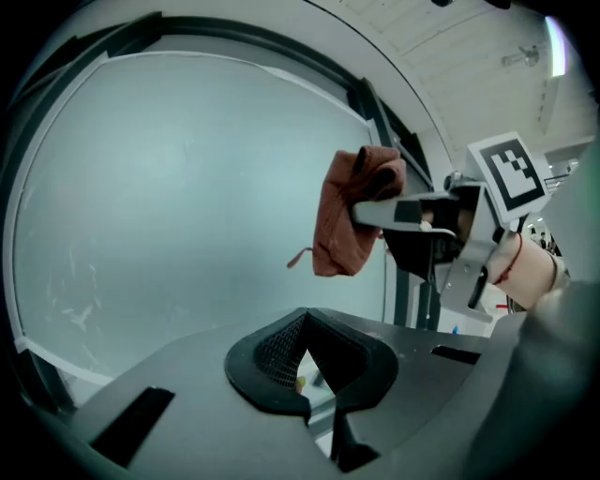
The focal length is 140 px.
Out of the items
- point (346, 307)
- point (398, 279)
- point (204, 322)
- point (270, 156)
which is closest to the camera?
point (204, 322)

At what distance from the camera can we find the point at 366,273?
53.9cm

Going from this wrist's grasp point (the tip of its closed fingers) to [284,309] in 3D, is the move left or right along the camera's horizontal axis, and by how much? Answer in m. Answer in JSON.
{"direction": "left", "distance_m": 0.056}

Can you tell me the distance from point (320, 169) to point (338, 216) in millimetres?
389

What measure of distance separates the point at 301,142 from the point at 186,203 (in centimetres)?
41.6

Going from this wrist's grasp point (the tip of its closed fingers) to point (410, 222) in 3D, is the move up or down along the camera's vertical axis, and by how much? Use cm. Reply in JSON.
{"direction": "up", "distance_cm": 6.8}

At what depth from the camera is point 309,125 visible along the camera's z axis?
477 mm

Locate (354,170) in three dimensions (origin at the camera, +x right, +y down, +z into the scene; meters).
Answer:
(0.054, -0.071, 0.131)

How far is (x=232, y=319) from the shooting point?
29.7cm

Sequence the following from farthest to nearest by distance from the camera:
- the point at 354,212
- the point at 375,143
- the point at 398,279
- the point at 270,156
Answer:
the point at 375,143 → the point at 398,279 → the point at 270,156 → the point at 354,212

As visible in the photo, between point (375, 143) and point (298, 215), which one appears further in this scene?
point (375, 143)

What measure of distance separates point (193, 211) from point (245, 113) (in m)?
0.358

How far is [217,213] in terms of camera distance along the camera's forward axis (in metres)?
0.306

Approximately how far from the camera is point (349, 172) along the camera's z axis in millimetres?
141

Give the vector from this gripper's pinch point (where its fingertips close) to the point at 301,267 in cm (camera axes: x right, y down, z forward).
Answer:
(-0.9, 2.8, 29.0)

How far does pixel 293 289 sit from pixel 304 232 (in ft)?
0.549

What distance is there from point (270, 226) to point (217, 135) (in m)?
0.306

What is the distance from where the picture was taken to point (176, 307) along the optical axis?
0.787 feet

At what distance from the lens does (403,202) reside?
10.7 cm

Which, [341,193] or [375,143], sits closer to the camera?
[341,193]

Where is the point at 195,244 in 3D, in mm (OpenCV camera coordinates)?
(-240, 11, 276)

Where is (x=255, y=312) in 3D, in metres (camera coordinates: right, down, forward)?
(-0.118, 0.186, 0.326)

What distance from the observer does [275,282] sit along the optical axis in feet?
1.180

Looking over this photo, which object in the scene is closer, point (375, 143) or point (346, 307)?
point (346, 307)

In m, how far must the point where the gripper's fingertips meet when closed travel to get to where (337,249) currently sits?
0.071

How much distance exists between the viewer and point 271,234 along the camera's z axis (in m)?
0.367

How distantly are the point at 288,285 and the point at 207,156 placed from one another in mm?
410
